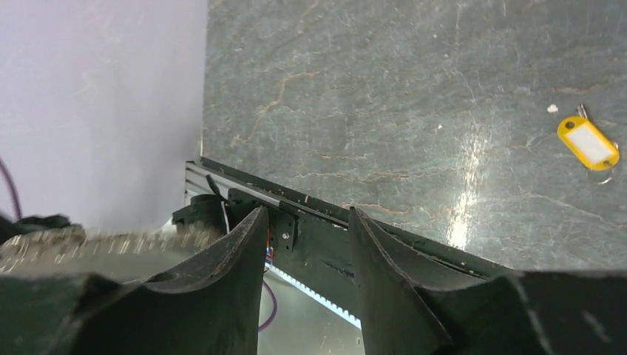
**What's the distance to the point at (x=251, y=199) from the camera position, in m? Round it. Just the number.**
0.58

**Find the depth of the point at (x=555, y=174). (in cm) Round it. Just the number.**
27

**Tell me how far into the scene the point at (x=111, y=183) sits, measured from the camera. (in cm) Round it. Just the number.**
68

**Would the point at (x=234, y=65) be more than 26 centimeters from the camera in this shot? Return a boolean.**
True

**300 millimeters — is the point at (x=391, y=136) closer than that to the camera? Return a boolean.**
False

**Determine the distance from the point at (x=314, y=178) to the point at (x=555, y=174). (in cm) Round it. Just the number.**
29

